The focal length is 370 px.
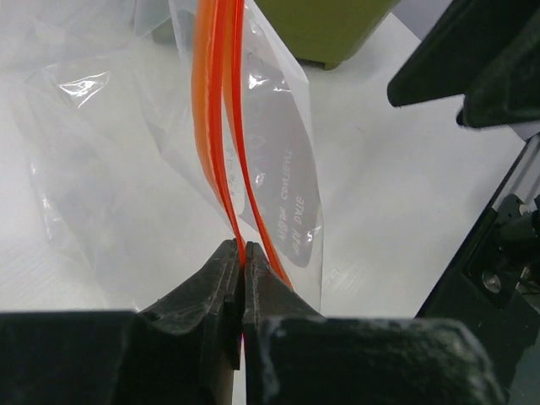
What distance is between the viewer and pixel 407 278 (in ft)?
1.448

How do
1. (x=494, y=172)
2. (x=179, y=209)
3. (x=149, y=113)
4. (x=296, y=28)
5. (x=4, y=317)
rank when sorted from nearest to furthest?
(x=4, y=317), (x=179, y=209), (x=149, y=113), (x=296, y=28), (x=494, y=172)

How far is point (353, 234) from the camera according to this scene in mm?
440

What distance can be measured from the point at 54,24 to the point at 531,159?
29.23 inches

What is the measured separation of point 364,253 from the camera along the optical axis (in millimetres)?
435

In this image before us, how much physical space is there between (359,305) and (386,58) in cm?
42.6

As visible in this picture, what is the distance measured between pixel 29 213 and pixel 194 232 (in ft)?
0.489

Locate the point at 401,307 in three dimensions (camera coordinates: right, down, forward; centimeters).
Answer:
(14.9, 12.0, 42.2)

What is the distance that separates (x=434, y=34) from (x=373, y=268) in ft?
0.969

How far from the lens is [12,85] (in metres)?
0.362

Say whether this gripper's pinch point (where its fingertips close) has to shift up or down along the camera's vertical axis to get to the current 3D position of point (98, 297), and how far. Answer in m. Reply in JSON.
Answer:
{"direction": "down", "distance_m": 0.064}

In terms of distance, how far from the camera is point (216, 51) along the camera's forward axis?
0.091 meters

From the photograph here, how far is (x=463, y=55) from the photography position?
18.8cm

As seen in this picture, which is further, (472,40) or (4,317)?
(472,40)

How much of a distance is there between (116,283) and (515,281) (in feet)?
1.633

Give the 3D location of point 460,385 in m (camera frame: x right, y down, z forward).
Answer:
(0.016, 0.015, 0.031)

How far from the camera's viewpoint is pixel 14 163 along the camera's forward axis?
0.331 meters

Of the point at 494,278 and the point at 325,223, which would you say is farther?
the point at 494,278

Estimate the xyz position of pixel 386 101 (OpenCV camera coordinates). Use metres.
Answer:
(0.178, -0.155, 0.570)

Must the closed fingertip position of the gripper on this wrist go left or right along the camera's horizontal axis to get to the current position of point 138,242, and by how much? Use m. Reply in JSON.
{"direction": "left", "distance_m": 0.115}

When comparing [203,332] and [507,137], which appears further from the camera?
[507,137]

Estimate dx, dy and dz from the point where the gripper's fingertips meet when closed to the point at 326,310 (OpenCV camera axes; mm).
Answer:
(69, 95, 237)

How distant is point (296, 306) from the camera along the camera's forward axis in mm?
83

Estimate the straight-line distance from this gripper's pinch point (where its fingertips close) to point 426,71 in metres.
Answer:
0.131

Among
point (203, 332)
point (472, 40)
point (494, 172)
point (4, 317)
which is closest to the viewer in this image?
point (4, 317)

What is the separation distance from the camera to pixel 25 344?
0.031 m

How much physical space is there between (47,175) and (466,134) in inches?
23.77
